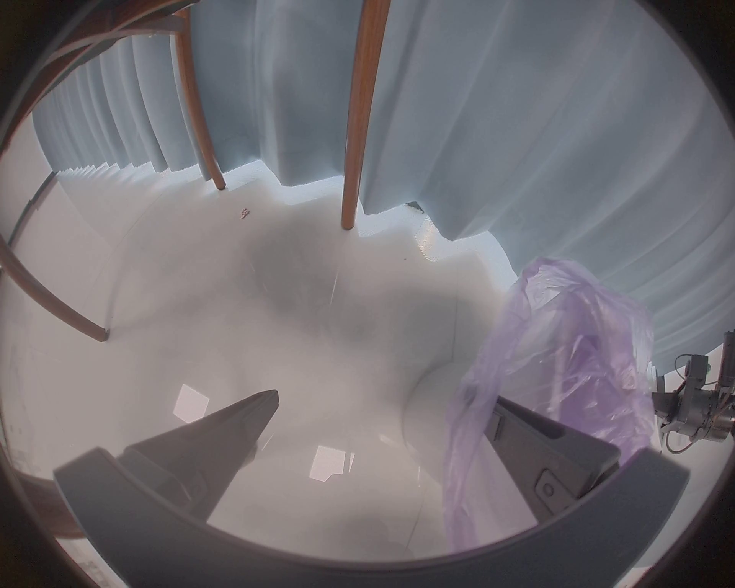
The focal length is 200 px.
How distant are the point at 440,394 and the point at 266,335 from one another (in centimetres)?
29.8

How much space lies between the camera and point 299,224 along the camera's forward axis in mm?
383

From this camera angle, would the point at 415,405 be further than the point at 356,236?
No

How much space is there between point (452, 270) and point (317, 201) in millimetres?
339

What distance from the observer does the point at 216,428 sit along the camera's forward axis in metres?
0.04

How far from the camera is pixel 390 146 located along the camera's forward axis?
0.841 feet

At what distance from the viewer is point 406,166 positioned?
0.31 meters

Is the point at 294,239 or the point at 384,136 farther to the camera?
the point at 294,239

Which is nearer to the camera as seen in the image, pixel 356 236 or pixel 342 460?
pixel 342 460

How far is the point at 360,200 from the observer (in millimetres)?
370

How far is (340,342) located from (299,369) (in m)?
0.07

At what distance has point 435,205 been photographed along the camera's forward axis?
0.38 meters

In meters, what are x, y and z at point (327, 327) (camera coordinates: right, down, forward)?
(-0.066, 0.050, 0.310)

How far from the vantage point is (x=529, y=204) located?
331 millimetres

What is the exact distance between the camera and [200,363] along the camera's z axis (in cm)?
24.4

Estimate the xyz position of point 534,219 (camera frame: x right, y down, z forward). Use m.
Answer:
(0.363, -0.167, 0.337)

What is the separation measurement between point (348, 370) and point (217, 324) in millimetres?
226

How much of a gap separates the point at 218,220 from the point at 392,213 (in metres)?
0.40

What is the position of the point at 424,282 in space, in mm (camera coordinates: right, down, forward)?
(109, -26, 382)

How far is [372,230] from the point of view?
41.1cm

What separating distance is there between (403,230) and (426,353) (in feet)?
0.87
